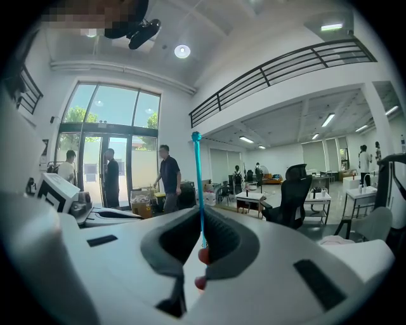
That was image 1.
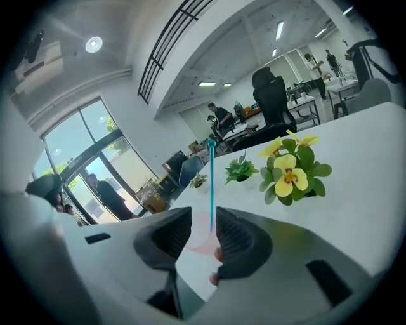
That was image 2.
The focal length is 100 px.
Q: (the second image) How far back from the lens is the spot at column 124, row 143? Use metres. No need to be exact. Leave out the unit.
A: 2.5
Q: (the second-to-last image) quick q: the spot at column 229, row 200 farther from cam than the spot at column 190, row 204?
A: yes
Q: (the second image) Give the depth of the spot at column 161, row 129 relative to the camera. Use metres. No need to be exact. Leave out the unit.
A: 3.1
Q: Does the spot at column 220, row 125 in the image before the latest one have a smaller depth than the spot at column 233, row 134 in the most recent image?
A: no
